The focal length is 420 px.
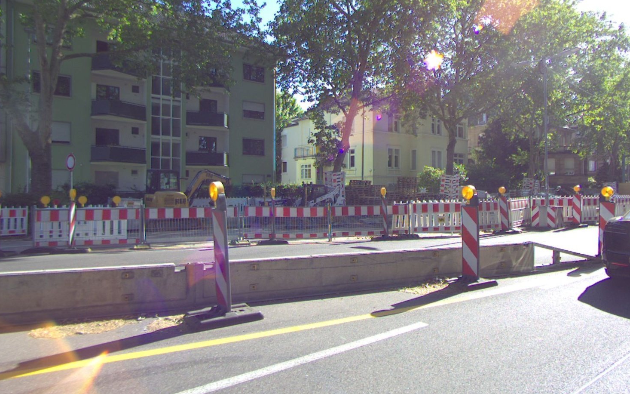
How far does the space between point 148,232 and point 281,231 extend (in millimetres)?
5092

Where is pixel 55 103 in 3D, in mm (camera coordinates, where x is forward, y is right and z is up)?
(24648, -15549, 5380)

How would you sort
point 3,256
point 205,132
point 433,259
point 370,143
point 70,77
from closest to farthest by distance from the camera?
point 433,259
point 3,256
point 70,77
point 205,132
point 370,143

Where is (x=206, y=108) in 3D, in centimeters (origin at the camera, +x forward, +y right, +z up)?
(3020, -787, 616)

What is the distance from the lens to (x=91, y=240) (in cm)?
1057

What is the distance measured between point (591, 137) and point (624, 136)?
11.3 feet

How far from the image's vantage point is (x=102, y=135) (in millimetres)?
31002

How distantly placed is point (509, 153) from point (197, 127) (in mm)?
29948

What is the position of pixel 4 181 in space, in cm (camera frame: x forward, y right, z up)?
(2323, -1749, 82)

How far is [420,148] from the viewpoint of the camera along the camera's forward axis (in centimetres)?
4415

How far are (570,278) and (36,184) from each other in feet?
62.0

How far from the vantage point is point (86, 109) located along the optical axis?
25711 millimetres

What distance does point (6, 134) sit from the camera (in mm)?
23219

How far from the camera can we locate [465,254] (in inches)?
260

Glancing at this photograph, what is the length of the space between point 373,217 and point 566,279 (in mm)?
19206

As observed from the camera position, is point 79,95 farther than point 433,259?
Yes

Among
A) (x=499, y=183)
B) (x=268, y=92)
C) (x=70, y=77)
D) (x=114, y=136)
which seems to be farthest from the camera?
(x=499, y=183)

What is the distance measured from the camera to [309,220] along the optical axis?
61.6ft

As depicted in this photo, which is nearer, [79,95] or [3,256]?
[3,256]

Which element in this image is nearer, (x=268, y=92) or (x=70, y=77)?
(x=70, y=77)

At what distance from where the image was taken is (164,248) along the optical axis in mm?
10083

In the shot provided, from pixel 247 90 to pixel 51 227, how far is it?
20.8 meters

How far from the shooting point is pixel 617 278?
690cm
